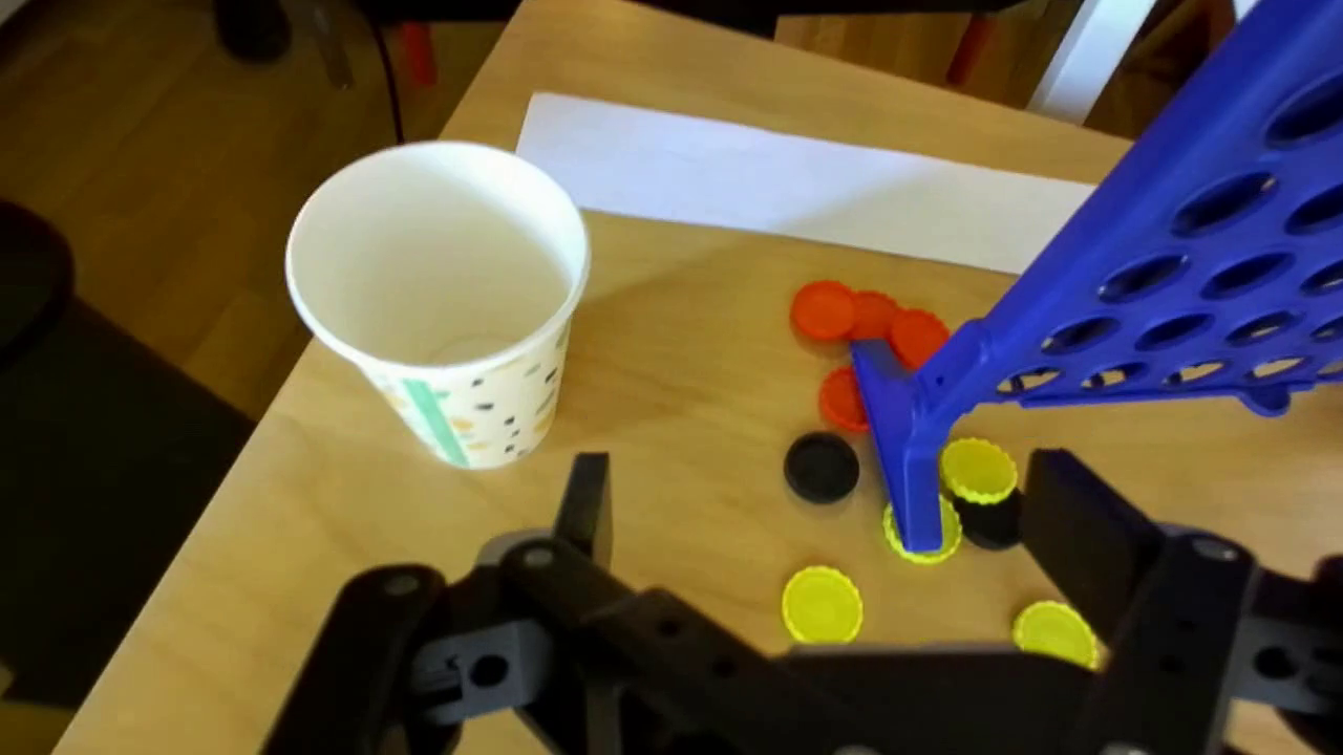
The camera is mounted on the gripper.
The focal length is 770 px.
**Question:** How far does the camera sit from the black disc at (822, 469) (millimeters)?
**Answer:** About 321 mm

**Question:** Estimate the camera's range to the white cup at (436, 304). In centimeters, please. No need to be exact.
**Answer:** About 29 cm

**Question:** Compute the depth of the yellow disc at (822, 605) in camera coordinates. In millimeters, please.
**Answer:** About 297 mm

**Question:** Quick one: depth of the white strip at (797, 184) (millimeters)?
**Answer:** About 403 mm

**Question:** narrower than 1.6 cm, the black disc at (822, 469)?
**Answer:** No

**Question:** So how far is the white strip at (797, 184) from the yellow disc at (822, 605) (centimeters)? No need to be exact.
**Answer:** About 22 cm

